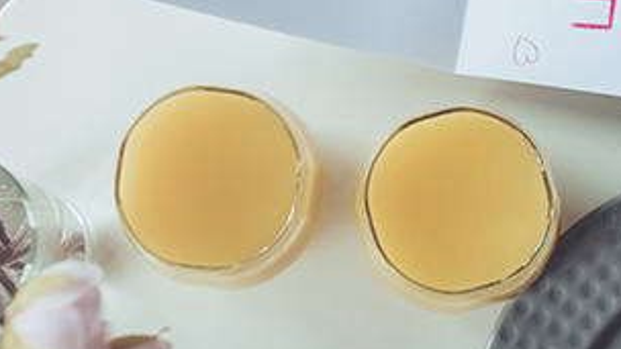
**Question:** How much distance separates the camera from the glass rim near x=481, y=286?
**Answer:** 48.8 centimetres

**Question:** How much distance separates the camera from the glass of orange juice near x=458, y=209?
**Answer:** 51.9 centimetres

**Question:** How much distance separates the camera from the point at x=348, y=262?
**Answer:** 55.7 centimetres

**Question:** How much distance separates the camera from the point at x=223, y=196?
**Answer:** 51.9 centimetres

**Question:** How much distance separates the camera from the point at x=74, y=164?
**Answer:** 57.2 centimetres

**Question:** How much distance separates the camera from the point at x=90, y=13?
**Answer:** 58.2 centimetres

